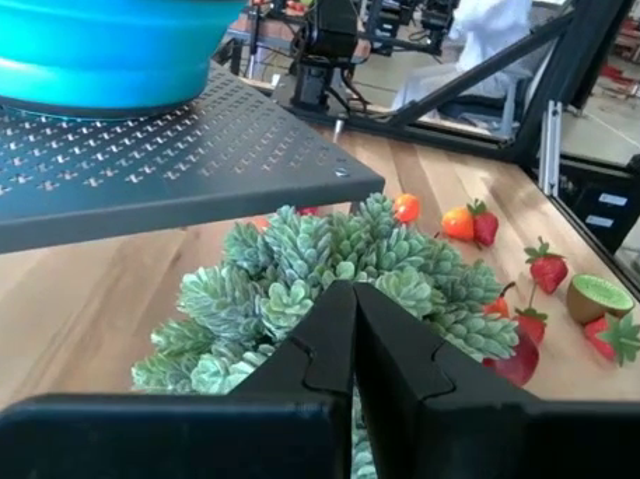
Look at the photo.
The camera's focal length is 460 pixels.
Along the camera's axes (x forward, y left, z up), how many cm is the brownish-green kiwi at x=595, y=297 from the gripper's fingertips in x, in y, and in z? Make each value positive if it lies on that axis's positive side of the fingertips.

30.0, -25.2, -4.1

